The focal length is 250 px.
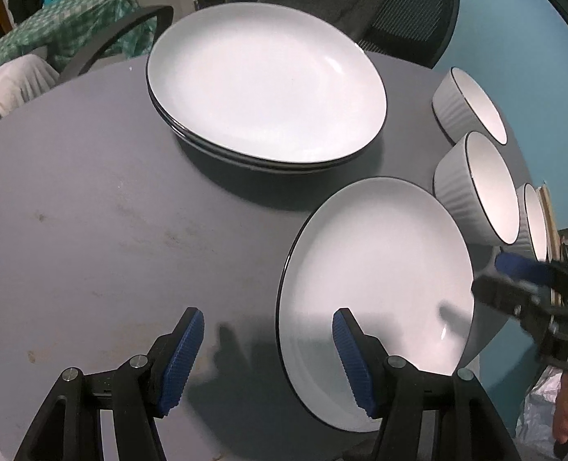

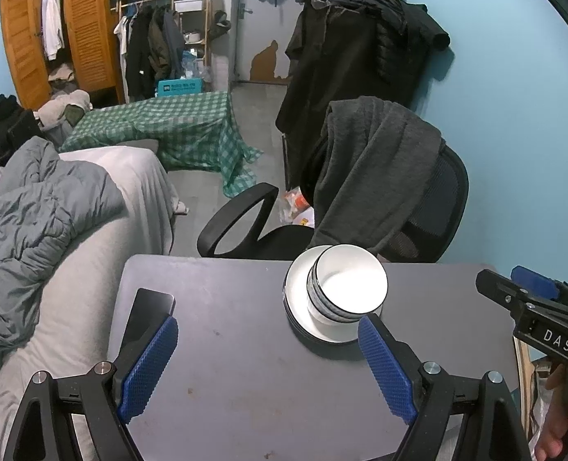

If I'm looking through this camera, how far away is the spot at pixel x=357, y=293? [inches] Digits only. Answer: 12.3
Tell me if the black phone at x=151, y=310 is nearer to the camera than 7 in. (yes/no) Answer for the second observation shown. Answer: No.
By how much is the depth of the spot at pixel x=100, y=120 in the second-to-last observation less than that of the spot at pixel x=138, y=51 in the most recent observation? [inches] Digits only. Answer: 42.8
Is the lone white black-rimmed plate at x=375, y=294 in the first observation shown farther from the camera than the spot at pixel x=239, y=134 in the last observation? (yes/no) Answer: No.
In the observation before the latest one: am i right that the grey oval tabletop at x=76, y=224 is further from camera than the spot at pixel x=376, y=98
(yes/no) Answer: No.
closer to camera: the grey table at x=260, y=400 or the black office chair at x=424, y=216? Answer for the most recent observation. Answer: grey table
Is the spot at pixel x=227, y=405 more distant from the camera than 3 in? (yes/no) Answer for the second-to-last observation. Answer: Yes.
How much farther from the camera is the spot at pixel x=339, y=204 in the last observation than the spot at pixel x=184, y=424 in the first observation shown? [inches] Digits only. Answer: 21.2
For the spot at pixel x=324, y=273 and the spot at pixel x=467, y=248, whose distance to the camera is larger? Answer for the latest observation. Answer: spot at pixel x=467, y=248
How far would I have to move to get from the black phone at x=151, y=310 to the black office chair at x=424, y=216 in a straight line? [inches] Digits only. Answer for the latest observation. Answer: 24.5
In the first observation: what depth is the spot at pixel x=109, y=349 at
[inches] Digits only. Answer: 4.3
